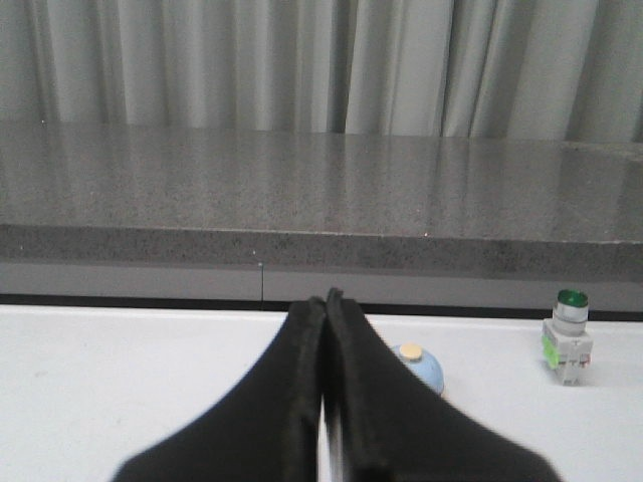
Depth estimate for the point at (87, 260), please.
About 53.3 centimeters from the camera.
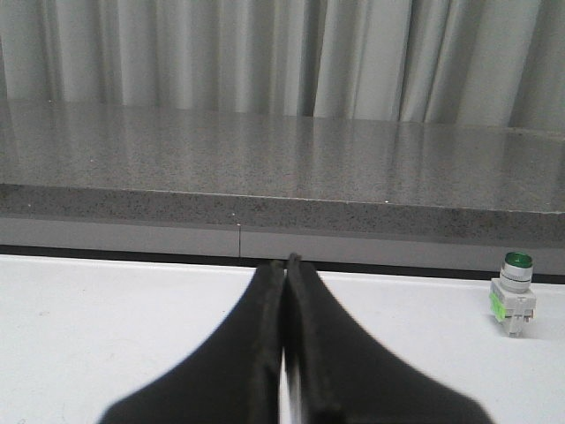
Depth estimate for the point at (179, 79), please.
About 109.6 centimeters from the camera.
